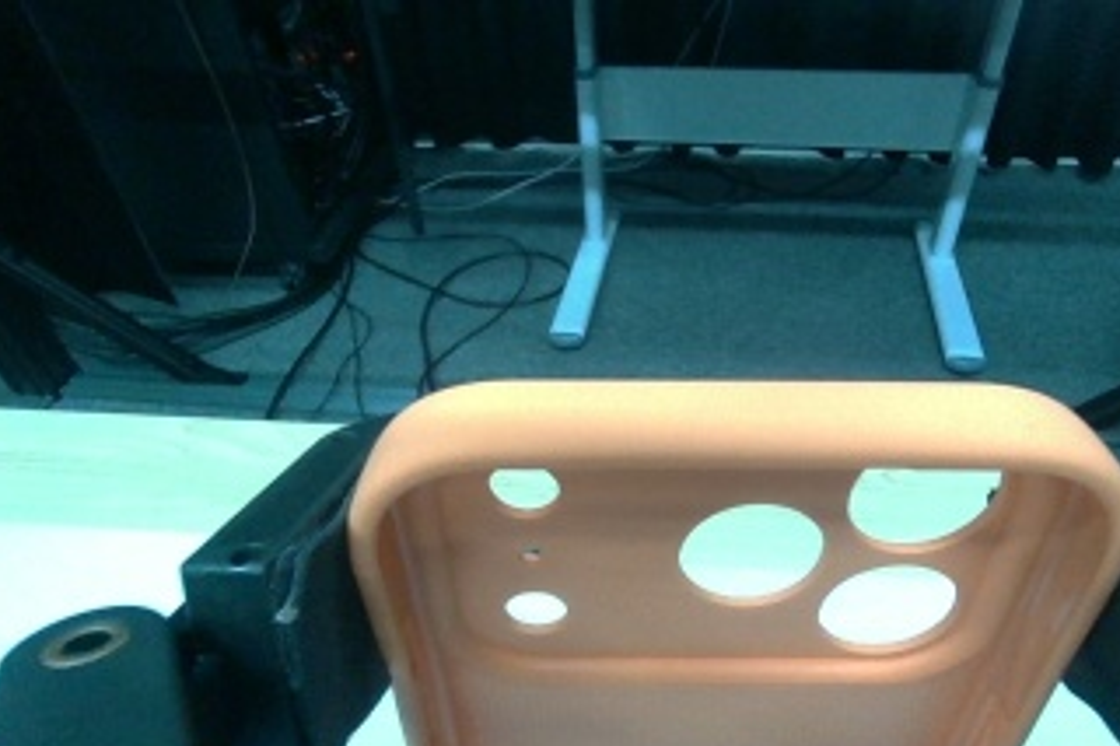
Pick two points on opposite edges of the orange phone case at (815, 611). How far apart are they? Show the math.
Physical size ≈ 7.3 cm
Edge pixels: (369, 611), (1097, 611)
Apparent size = 1097 - 369 = 728 px
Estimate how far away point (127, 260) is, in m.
1.32
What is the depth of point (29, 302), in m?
1.30
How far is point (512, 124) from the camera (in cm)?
203.8
